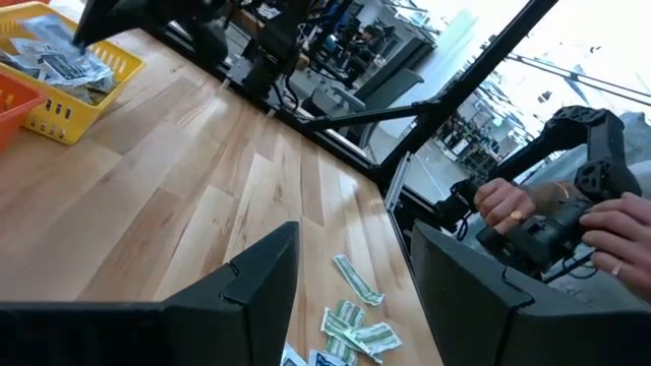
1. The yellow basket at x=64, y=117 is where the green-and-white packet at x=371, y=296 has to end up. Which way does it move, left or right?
left
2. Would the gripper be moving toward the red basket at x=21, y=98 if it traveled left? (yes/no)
yes
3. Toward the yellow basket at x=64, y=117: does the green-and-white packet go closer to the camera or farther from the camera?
closer
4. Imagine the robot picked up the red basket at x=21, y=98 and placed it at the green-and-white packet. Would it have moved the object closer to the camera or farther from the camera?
farther
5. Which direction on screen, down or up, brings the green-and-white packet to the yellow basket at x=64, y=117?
up
